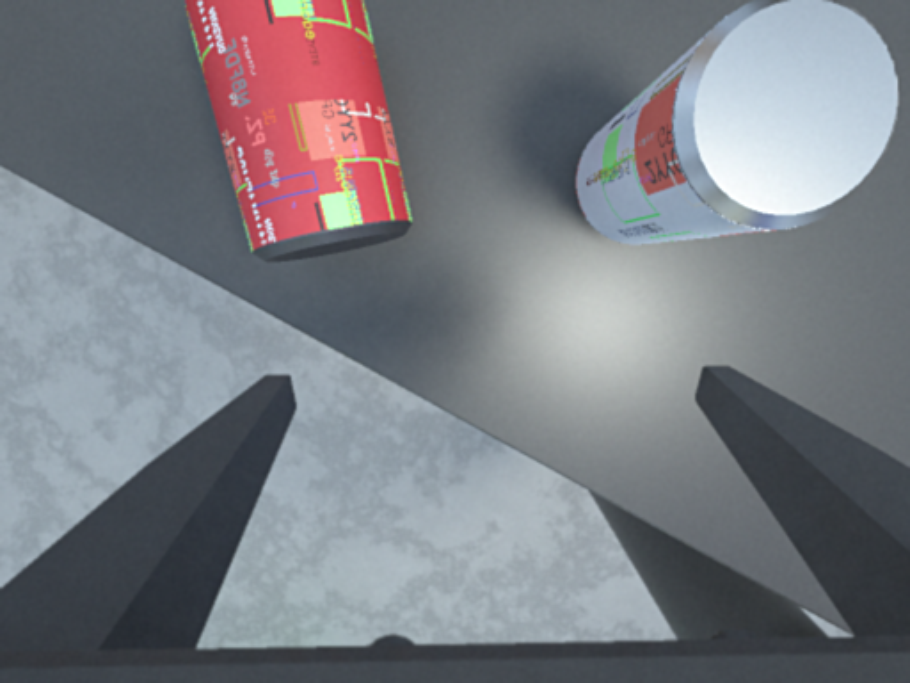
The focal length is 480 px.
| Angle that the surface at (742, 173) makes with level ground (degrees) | 0 |
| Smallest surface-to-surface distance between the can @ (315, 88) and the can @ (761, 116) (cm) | 9 |
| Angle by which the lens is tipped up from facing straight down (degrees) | 9 |
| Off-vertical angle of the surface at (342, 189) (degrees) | 66 |
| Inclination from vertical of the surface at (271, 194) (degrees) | 70 |
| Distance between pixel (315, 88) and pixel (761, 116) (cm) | 15 |
